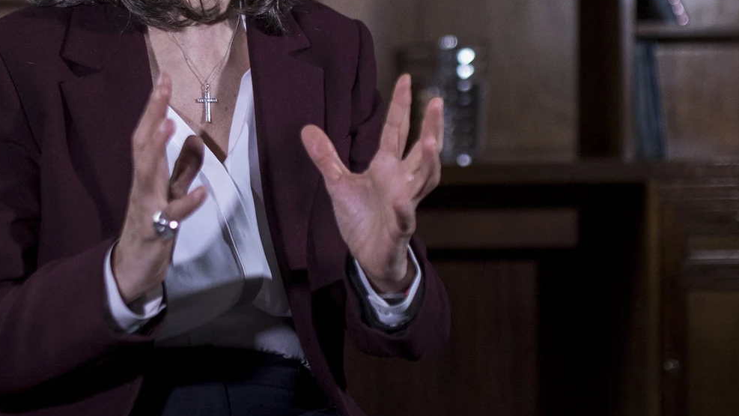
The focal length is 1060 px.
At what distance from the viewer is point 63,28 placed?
3.91 ft

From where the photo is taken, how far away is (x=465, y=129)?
2.76 metres

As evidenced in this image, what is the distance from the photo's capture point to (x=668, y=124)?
10.0 ft

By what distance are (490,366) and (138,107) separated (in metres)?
2.10

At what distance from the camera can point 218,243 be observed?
3.79ft

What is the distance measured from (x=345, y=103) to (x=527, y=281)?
73.7 inches

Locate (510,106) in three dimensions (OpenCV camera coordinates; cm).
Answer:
(40, -29, 303)

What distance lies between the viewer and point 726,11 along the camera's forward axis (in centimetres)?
305

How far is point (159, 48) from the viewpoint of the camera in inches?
50.6

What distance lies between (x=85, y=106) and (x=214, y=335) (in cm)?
29

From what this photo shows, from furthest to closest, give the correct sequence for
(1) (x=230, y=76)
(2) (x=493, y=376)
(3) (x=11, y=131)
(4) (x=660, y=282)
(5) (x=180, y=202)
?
1. (2) (x=493, y=376)
2. (4) (x=660, y=282)
3. (1) (x=230, y=76)
4. (3) (x=11, y=131)
5. (5) (x=180, y=202)

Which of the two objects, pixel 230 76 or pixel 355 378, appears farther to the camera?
pixel 355 378

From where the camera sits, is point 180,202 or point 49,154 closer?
point 180,202

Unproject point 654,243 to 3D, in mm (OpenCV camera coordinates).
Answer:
(686, 82, 2597)

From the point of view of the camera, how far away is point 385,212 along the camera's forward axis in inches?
39.9

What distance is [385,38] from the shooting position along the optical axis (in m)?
2.99

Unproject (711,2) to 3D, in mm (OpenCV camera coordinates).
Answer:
(979, -589, 3042)

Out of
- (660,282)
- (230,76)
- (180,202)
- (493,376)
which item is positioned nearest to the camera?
(180,202)

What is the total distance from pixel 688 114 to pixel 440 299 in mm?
2118

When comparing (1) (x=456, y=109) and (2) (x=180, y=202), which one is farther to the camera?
(1) (x=456, y=109)

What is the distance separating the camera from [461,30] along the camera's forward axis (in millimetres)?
3010

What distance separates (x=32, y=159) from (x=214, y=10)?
1.07 feet

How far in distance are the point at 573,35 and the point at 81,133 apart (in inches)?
84.2
